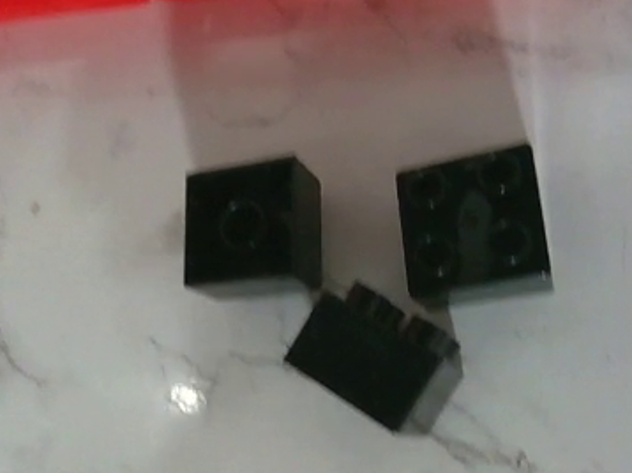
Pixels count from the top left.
Input: How wide is the square black lego at pixel x=474, y=232, for grasping purposes?
Output: approximately 1.2 inches
Input: Find the distance between the square black lego at pixel x=474, y=232 and the camera.
Output: approximately 6.2 inches
